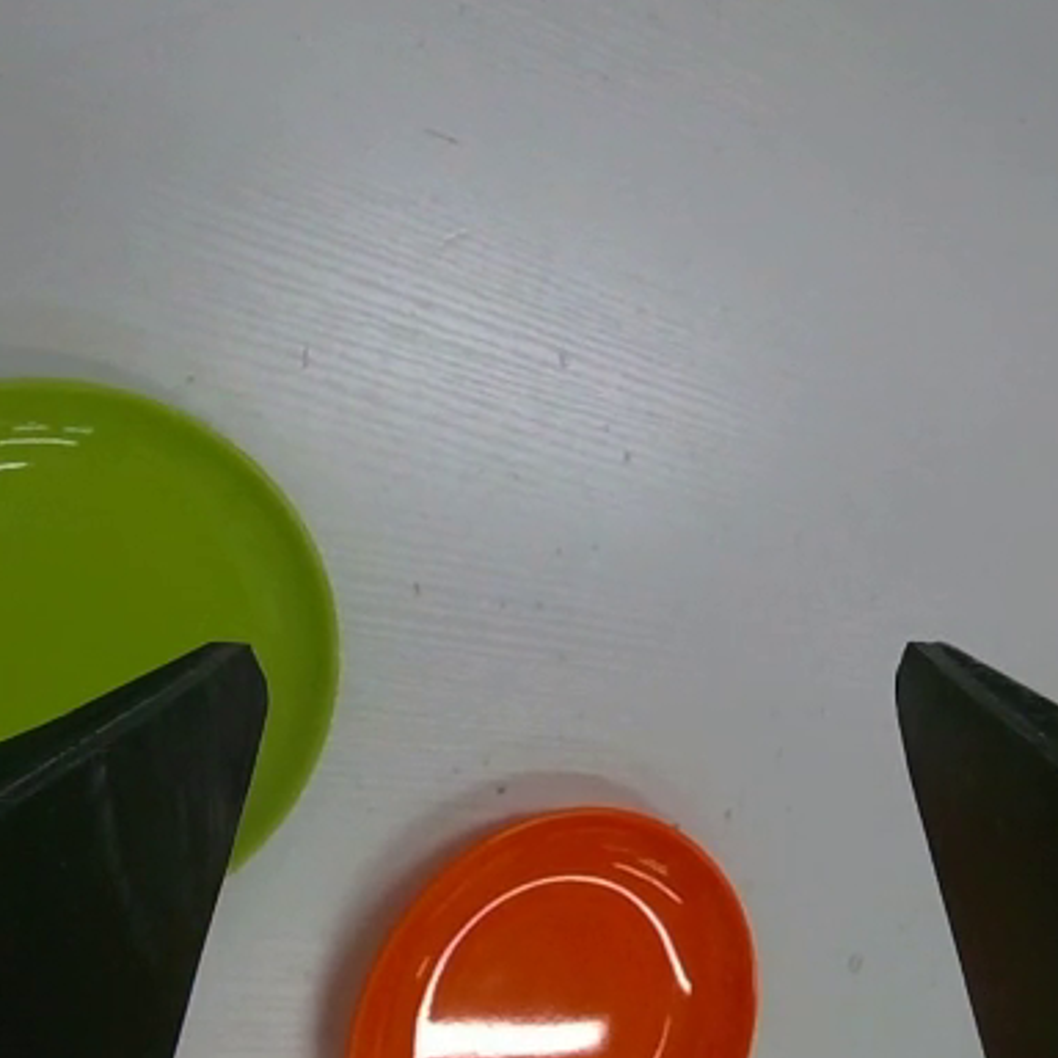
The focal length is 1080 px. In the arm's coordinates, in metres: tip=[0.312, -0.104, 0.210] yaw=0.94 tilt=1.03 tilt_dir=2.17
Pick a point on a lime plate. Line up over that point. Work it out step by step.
Lime plate: at (6, 563)
Where the gripper would land: (286, 632)
Gap right in the image ≈ -0.072 m
Gap up in the image ≈ 0.019 m
Image right, in the arm's axes = (cos(yaw), sin(yaw)) = (cos(0.94), sin(0.94)) = (0.590, 0.808)
Image up, in the arm's axes = (-sin(yaw), cos(yaw)) = (-0.808, 0.590)
Move = gap right * image right + gap up * image up = -0.072 * (0.590, 0.808) + 0.019 * (-0.808, 0.590) = (-0.058, -0.047) m
Goal = tip + move = (0.312, -0.104) + (-0.058, -0.047) = (0.254, -0.151) m
Distance to move = sqrt((-0.058)^2 + (-0.047)^2) = 0.075 m
Already lined up (within 0.02 m)? 0.075 >= 0.02, so no
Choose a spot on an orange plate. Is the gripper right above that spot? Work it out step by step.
Orange plate: at (557, 1001)
Where the gripper would land: (286, 632)
Gap right in the image ≈ 0.091 m
Gap up in the image ≈ -0.125 m
Image right, in the arm's axes = (cos(yaw), sin(yaw)) = (cos(0.94), sin(0.94)) = (0.590, 0.808)
Image up, in the arm's axes = (-sin(yaw), cos(yaw)) = (-0.808, 0.590)
Move = gap right * image right + gap up * image up = 0.091 * (0.590, 0.808) + (-0.125) * (-0.808, 0.590) = (0.155, 0.000) m
Goal = tip + move = (0.312, -0.104) + (0.155, 0.000) = (0.467, -0.104) m
Distance to move = sqrt(0.155^2 + 0.000^2) = 0.155 m
Lined up (within 0.02 m)? 0.155 >= 0.02, so no
